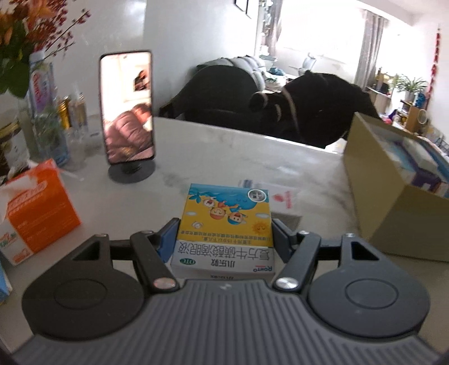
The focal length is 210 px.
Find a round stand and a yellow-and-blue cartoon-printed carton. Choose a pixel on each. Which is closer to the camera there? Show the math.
Round stand: pixel (128, 173), depth: about 31.9 cm
Yellow-and-blue cartoon-printed carton: pixel (225, 236), depth: about 12.9 cm
Depths: 12.9 < 31.9
Closer to the camera: yellow-and-blue cartoon-printed carton
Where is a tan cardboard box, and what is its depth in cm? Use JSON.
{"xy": [393, 221], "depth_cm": 18.6}
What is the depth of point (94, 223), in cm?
22.8
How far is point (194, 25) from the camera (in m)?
1.004
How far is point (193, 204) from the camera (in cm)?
14.7
